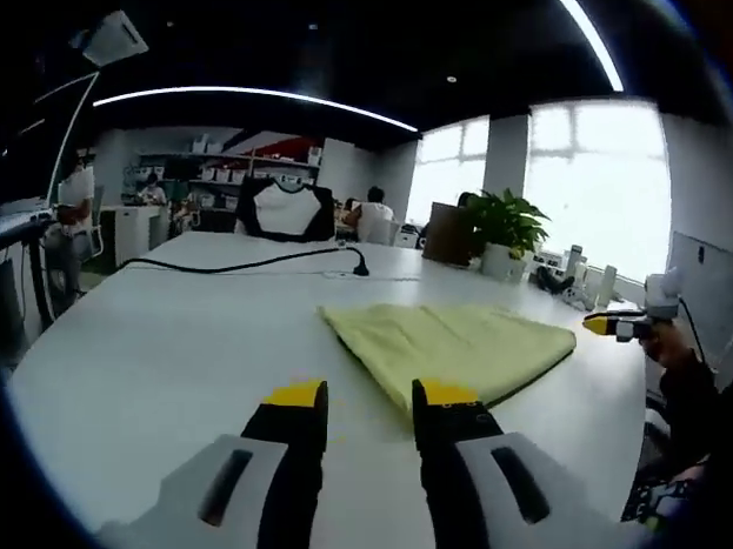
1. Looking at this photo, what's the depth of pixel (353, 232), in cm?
roughly 312 cm
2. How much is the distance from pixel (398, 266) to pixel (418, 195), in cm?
roughly 376 cm
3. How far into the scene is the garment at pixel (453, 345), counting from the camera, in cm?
roughly 28 cm
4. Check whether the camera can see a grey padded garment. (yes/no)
no
